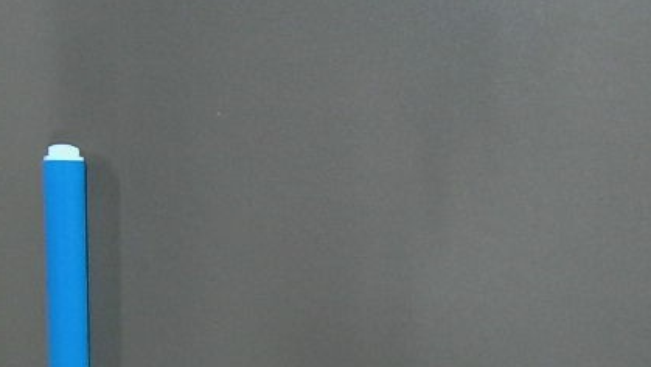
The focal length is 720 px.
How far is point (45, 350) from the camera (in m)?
0.295
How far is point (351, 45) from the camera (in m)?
0.283
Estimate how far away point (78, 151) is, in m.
0.286
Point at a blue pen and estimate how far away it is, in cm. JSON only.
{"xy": [62, 164], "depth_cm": 27.9}
